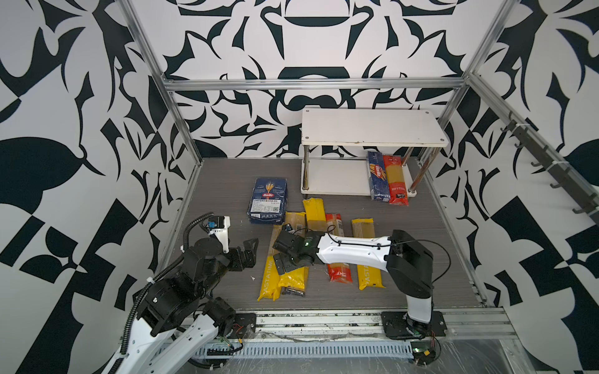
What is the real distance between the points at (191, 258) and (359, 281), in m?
0.597
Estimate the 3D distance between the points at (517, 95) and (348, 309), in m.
0.866
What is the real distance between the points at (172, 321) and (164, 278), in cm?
8.2
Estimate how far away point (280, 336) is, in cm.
73.7
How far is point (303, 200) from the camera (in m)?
1.041
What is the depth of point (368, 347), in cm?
71.5
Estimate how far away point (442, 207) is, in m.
1.099
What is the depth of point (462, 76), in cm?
94.1
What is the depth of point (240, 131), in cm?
114.7
